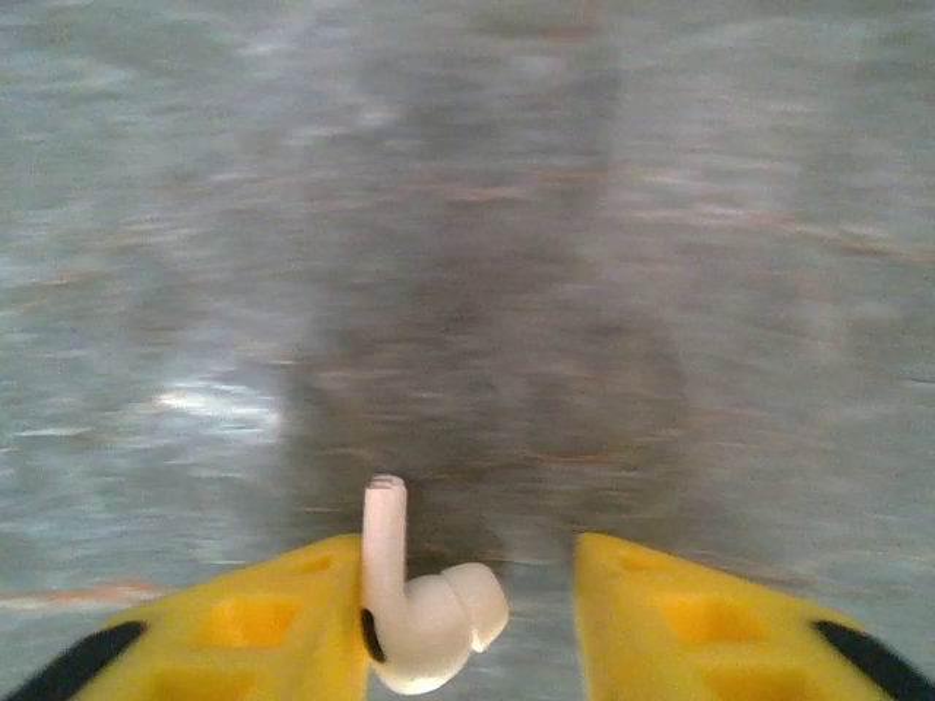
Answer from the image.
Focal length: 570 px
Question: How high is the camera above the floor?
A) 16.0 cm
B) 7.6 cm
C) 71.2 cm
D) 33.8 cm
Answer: B)

